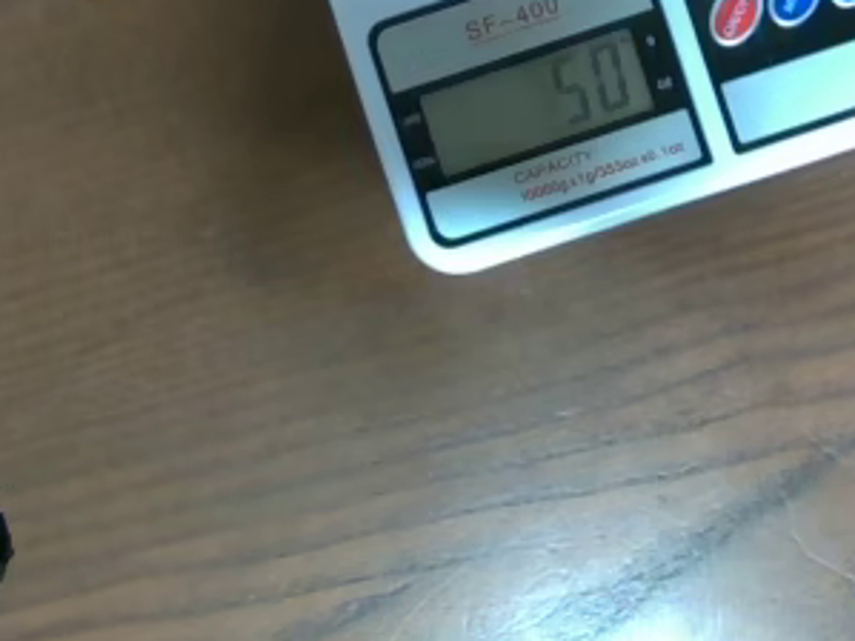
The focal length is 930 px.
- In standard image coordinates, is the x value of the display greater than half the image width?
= yes
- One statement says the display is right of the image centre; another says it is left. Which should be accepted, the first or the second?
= the first
